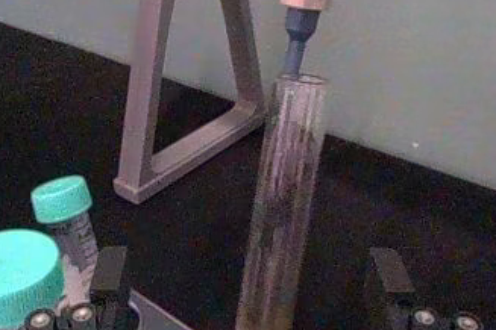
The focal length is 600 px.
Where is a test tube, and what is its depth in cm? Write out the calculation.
Location: (293, 130)
Edges: (250, 227), (305, 236)
Apparent size = sqrt((305 - 250)^2 + (236 - 227)^2) = 56 px
Physical size: about 1.7 cm
Distance from the camera = focal length * physical size / apparent size = 600 * 1.7 / 56 = 18.2 cm
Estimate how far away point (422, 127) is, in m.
0.467
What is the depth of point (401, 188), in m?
0.440
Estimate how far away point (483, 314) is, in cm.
33.0
